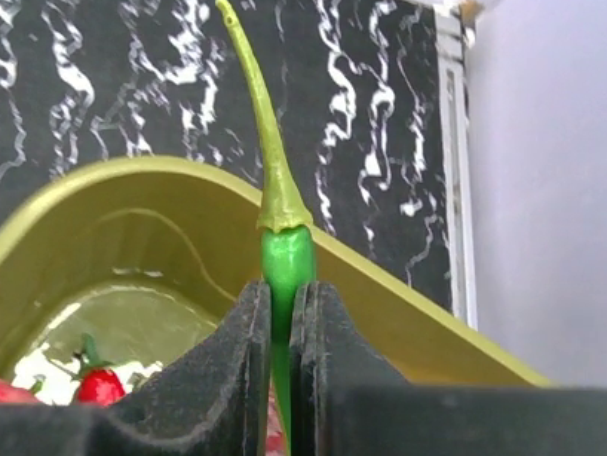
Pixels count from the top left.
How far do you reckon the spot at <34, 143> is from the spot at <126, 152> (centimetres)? ~6.2 centimetres
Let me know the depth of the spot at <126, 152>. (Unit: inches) Maybe 18.7 inches.
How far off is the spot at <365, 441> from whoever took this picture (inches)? It's about 1.4 inches away.
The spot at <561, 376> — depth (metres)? The depth is 0.462 metres.
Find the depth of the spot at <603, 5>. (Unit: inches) It's roughly 19.4 inches from the lens.
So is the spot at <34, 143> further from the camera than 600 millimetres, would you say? no
